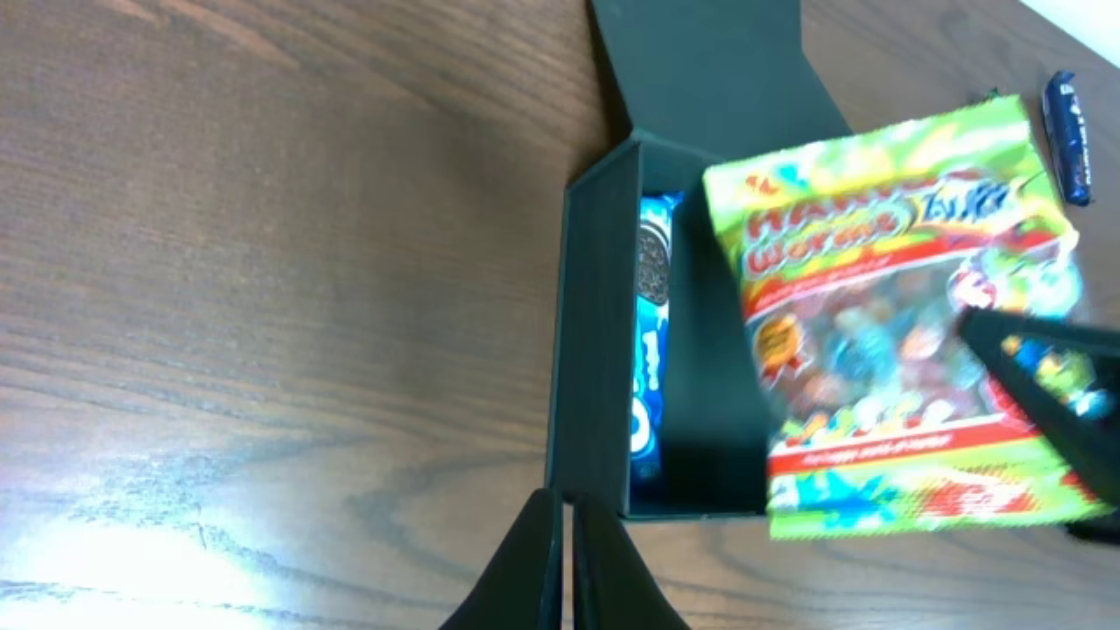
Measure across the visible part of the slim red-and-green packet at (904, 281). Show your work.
Physical size ≈ 16.7 cm
Edge pixels: (875, 131), (952, 526)
Apparent size = √((952 - 875)² + (526 - 131)²) = 402 px
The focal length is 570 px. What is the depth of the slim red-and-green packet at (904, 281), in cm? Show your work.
Distance from the camera = focal length · physical size / apparent size = 570 · 16.7 / 402 = 23.7 cm
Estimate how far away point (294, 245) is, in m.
0.28
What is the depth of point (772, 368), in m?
0.24
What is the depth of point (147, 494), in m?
0.24
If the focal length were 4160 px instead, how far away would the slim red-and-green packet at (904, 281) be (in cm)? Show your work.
Distance from the camera = focal length · physical size / apparent size = 4160 · 16.7 / 402 = 172.8 cm
